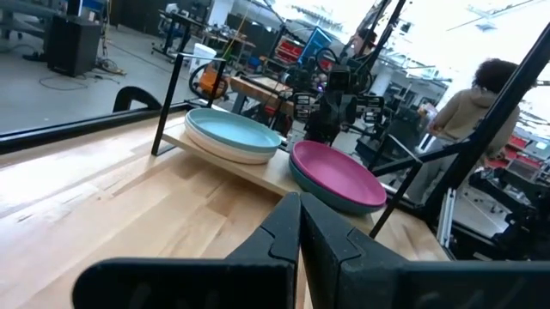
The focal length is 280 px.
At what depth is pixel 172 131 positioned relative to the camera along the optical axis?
19.65 inches

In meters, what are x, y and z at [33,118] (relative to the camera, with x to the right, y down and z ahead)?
(-1.777, -0.276, 2.006)

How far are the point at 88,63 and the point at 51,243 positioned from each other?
143.50 inches

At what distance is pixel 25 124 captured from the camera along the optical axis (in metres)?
1.904

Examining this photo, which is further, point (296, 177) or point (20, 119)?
point (20, 119)

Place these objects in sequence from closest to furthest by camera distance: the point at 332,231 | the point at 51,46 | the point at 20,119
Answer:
1. the point at 332,231
2. the point at 20,119
3. the point at 51,46

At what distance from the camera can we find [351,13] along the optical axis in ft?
13.428

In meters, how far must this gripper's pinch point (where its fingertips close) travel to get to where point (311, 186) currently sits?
0.352

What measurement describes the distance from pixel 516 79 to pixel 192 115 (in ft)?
2.367

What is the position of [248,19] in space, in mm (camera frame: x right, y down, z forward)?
(-443, -2172, 4374)

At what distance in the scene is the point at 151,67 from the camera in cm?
447.2

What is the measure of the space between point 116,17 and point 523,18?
6.133 metres

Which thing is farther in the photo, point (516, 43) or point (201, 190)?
point (516, 43)

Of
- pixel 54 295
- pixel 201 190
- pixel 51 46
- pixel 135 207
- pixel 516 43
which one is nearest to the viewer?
pixel 54 295

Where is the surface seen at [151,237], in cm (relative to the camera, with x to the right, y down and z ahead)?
(-14.6, 9.4, 32.3)

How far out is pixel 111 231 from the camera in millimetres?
307

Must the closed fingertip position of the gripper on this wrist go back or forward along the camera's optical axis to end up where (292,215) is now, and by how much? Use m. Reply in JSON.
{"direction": "back", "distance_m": 0.028}

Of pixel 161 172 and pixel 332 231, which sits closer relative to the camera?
pixel 332 231

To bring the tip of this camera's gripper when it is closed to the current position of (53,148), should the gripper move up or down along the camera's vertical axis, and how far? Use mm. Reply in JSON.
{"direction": "up", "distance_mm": 30}

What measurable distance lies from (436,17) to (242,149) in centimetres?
445.7

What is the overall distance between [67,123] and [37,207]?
198 millimetres

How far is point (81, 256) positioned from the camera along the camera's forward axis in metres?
0.266

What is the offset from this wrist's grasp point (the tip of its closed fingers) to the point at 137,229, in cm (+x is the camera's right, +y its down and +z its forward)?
(-17.4, 6.7, 21.6)

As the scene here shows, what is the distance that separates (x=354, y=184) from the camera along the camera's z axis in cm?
51.9

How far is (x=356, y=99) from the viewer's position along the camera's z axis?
566mm

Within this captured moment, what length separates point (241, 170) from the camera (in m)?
0.473

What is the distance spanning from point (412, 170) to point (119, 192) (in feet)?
1.402
